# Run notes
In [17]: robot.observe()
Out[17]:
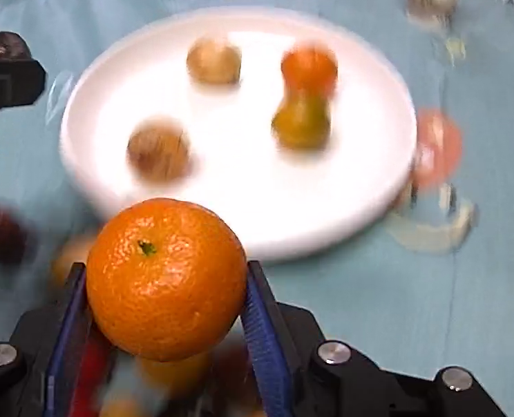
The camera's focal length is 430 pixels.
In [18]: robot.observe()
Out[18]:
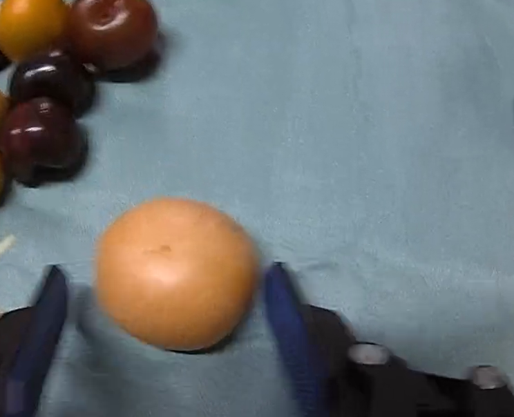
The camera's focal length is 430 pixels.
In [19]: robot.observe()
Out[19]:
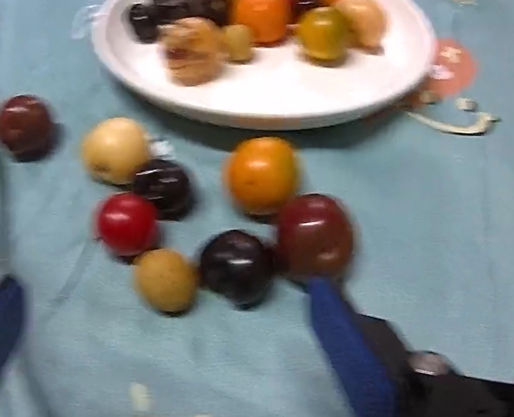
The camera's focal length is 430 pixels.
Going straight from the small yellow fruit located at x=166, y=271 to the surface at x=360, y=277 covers 91mm.
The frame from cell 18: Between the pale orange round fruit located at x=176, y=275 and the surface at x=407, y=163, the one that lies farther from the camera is the surface at x=407, y=163.
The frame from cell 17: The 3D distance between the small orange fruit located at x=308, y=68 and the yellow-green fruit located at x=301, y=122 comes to 62mm.
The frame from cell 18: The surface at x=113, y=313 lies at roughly 108mm from the camera.
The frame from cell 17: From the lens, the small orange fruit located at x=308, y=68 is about 310mm away.
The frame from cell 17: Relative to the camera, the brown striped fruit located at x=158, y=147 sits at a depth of 253mm.
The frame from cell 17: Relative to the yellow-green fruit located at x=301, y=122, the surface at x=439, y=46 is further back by 112mm.
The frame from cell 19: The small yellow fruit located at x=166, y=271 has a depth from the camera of 174mm.
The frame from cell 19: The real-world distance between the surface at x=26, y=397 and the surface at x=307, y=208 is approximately 147mm.
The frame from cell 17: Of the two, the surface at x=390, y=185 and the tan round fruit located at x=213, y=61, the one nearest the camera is the surface at x=390, y=185.
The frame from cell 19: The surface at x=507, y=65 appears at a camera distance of 307mm.
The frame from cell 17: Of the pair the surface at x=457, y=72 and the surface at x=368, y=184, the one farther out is the surface at x=457, y=72.
